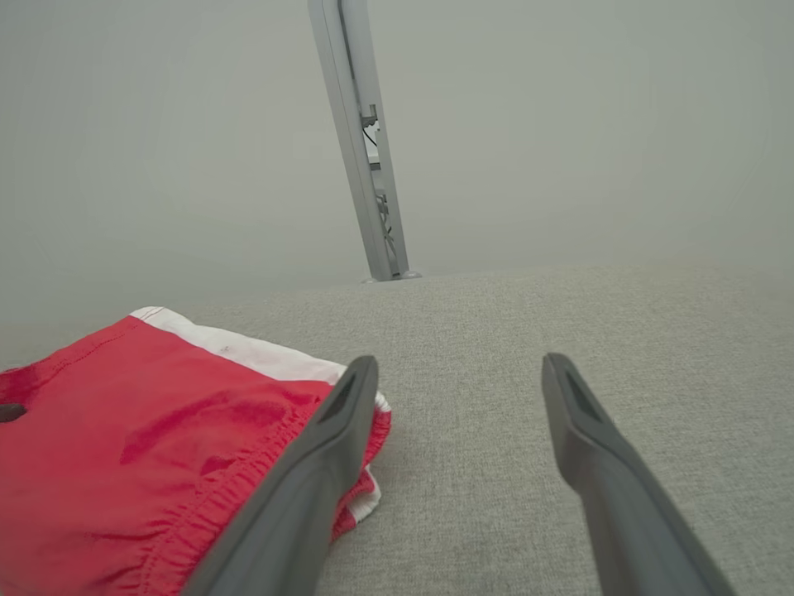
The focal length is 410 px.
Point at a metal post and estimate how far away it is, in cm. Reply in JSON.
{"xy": [341, 38], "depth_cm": 54.2}
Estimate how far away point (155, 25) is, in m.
0.52
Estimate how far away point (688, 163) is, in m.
0.63
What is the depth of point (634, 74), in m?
0.57
